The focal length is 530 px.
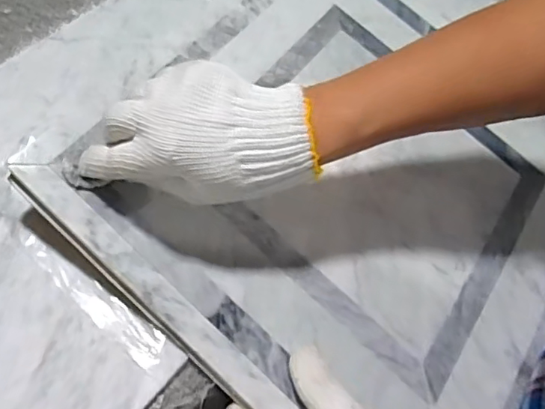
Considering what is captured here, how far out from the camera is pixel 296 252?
401 mm

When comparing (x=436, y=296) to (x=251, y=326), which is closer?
(x=251, y=326)

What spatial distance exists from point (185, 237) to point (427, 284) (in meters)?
0.19

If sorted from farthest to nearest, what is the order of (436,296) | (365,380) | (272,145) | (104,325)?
(436,296) > (365,380) > (104,325) > (272,145)

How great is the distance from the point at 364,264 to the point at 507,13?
194 millimetres

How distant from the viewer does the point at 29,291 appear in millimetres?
356

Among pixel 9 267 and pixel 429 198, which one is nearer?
pixel 9 267

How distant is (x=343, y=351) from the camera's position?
393mm

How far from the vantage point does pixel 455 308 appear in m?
0.44

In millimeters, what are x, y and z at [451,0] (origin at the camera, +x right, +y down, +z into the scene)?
(193, -227, 606)

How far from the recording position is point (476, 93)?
0.34m

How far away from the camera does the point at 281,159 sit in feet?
1.04

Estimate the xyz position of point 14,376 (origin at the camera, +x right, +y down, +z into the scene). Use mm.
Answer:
(-164, 109, 332)

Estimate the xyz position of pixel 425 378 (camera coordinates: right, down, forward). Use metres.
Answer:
(0.099, 0.115, 0.407)

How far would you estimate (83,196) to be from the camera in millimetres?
351

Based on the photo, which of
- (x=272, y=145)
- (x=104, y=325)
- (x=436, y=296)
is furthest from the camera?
(x=436, y=296)

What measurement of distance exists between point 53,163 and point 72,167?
0.64 inches

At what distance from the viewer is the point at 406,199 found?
0.46 m

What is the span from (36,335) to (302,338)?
0.582ft

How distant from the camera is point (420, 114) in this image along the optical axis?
1.108 feet

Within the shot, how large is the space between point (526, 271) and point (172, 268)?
11.36 inches

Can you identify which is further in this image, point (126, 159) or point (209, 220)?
point (209, 220)

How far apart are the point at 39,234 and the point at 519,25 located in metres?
0.35
